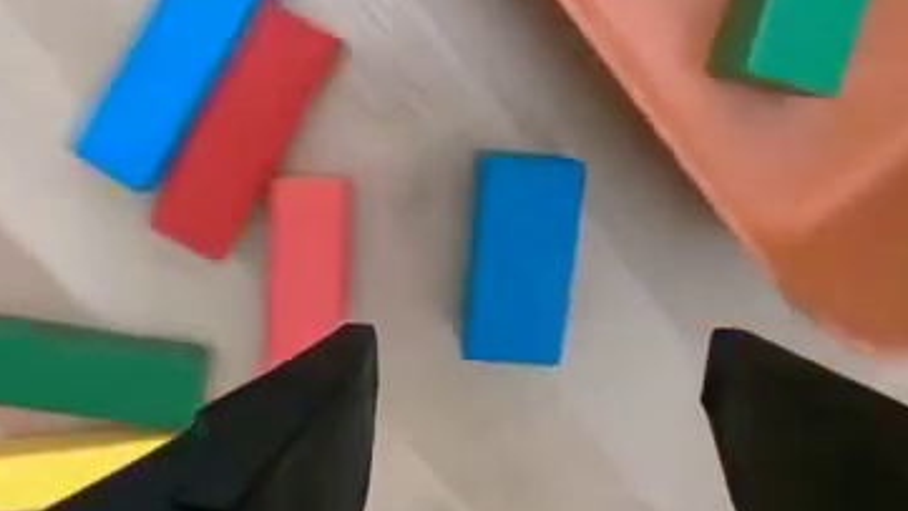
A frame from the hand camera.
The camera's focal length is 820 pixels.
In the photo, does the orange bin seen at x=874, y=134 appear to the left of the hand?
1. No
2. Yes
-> 1
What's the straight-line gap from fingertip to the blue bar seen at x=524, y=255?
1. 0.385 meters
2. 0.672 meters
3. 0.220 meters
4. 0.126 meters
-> 4
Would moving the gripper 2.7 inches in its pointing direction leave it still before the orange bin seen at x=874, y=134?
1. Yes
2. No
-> 1
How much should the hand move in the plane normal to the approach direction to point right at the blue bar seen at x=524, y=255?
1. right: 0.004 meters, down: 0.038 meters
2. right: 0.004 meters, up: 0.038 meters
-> 1
